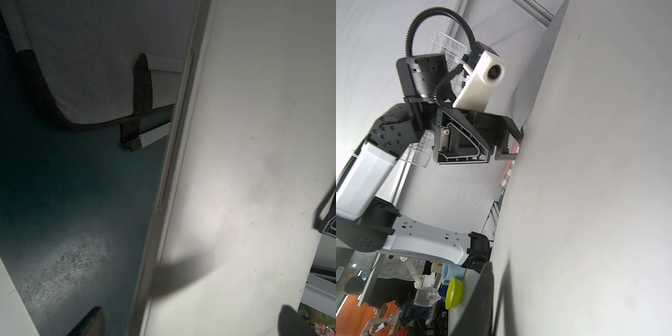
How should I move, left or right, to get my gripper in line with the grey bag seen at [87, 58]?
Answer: Looks like left.
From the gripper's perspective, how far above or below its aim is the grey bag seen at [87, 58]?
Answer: Should be 10.1cm up.
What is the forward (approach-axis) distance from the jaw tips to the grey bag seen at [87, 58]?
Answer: 22.0cm in the pointing direction.
